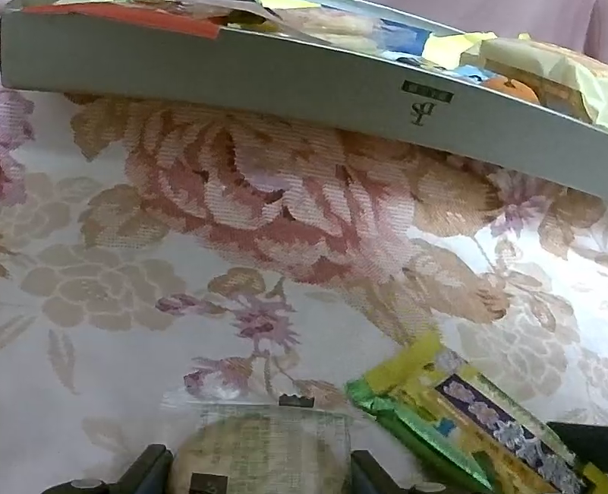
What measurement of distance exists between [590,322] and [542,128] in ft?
0.38

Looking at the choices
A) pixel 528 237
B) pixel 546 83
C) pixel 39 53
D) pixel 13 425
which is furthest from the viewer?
pixel 528 237

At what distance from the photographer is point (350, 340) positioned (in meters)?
0.23

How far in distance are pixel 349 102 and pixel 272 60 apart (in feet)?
0.12

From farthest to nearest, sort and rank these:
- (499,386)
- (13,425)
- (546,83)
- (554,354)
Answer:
(546,83) → (554,354) → (499,386) → (13,425)

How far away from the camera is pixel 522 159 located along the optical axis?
10.33 inches

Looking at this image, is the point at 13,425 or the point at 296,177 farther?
the point at 296,177

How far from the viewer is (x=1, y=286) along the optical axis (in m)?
0.20

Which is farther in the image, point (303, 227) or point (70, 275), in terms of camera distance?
point (303, 227)

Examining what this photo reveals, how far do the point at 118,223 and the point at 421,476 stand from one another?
0.17m

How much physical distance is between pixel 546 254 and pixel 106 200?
0.25m

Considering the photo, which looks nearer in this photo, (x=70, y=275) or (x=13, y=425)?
(x=13, y=425)

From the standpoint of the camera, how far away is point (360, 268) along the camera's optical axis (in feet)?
0.88

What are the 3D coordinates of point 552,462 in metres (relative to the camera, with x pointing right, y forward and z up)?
(0.091, 0.180, -0.074)

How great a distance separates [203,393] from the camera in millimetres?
185

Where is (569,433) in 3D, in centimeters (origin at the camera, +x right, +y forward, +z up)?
(10.3, 19.1, -6.7)

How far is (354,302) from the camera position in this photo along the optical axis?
0.806 ft

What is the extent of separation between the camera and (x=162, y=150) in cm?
26.9

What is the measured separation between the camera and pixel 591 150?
0.855 feet

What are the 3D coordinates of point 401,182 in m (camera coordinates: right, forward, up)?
(0.051, 0.294, 0.034)

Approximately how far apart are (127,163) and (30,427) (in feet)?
0.49

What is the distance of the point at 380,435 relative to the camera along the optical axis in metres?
0.19

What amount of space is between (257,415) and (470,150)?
0.17 m
